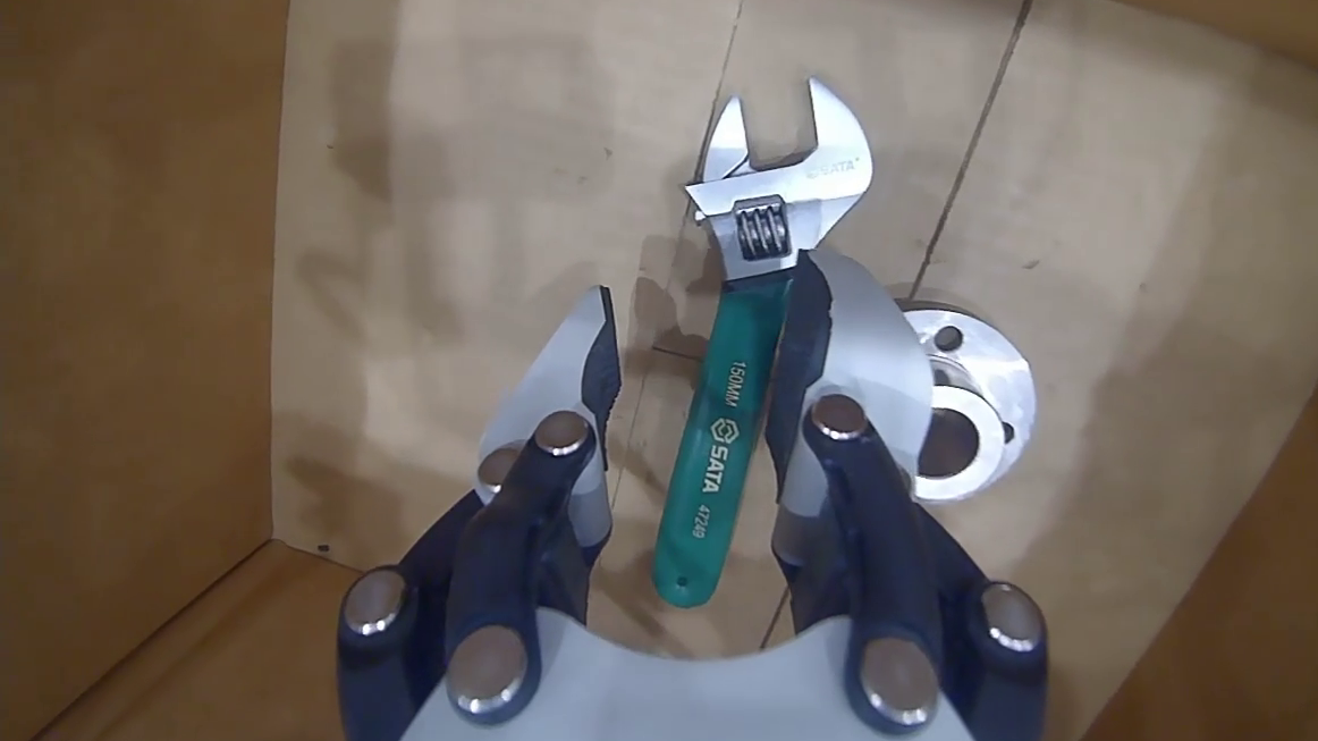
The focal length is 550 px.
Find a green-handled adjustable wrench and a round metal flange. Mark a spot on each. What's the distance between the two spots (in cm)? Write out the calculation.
Green-handled adjustable wrench: pixel (768, 215), depth: about 13.1 cm
Round metal flange: pixel (985, 402), depth: about 12.4 cm
Offset in the image plane: about 6.7 cm
Depth offset = 13.1 - 12.4 = 0.7 cm
Total distance = sqrt(offset in the image plane^2 + depth offset^2) = sqrt(6.7^2 + 0.7^2) = 6.7 cm
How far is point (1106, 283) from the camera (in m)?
0.13
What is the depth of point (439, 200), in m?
0.15
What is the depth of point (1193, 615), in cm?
14.1
